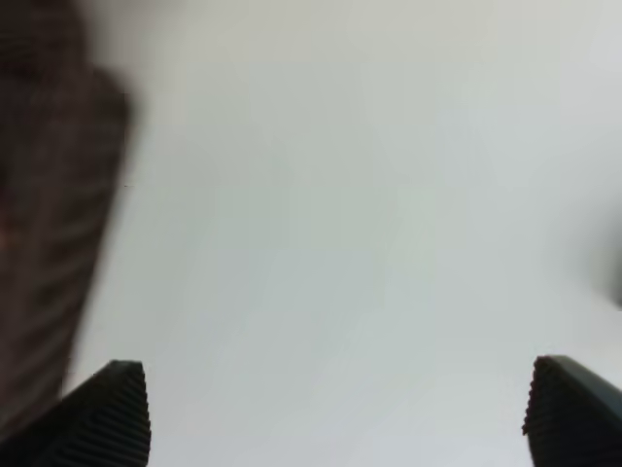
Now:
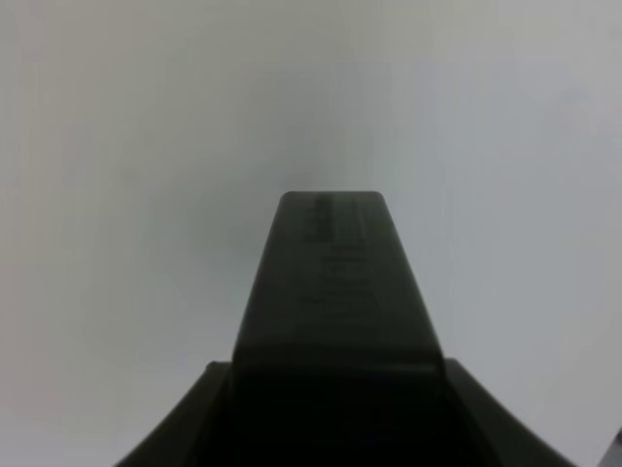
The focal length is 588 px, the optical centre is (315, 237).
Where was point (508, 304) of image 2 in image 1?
out of view
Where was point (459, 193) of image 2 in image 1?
out of view
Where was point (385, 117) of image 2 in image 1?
out of view
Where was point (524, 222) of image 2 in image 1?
out of view
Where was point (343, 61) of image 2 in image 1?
out of view
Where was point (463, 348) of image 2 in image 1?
out of view
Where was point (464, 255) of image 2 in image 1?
out of view
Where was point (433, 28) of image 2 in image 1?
out of view
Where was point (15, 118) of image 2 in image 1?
[363, 141]
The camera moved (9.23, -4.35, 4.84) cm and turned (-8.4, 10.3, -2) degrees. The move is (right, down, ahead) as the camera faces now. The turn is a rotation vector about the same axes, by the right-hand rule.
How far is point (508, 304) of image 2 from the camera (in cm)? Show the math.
Match in image 1: out of view, so can't triangulate
Estimated depth ≈ 25.5 cm
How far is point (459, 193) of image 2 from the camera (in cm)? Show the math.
Match in image 1: out of view, so can't triangulate
Estimated depth ≈ 24.3 cm
